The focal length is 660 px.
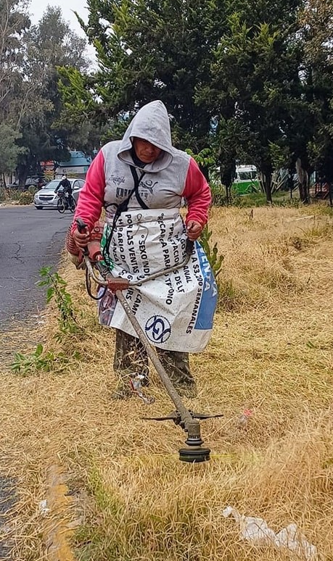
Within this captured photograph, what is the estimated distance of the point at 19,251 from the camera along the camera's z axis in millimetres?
12726

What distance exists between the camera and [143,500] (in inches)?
97.8

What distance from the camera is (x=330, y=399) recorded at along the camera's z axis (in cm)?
374

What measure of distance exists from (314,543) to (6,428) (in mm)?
2120

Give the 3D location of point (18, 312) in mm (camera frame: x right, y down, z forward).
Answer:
(-1619, 346, 7173)

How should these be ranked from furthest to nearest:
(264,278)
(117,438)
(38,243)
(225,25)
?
1. (225,25)
2. (38,243)
3. (264,278)
4. (117,438)

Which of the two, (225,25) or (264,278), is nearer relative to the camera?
(264,278)

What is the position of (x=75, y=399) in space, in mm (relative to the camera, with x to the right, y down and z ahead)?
(-560, 733, 4035)

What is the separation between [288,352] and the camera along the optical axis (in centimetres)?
486

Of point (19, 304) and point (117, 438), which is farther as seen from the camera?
point (19, 304)

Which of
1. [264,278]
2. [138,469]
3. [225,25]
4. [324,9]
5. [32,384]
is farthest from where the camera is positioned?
[225,25]

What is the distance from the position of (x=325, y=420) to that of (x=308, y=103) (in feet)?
67.8

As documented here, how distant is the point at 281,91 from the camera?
22.2 metres

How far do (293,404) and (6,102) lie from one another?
5003cm

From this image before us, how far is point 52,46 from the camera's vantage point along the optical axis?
50130 mm

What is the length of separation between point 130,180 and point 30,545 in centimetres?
195

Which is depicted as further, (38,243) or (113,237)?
(38,243)

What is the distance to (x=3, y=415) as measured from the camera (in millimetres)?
3950

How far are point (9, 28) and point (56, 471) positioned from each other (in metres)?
49.6

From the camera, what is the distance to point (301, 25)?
19737mm

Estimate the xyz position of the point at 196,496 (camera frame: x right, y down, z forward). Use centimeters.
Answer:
(12, 82, 248)

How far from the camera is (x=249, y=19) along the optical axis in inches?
872

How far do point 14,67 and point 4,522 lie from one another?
1989 inches
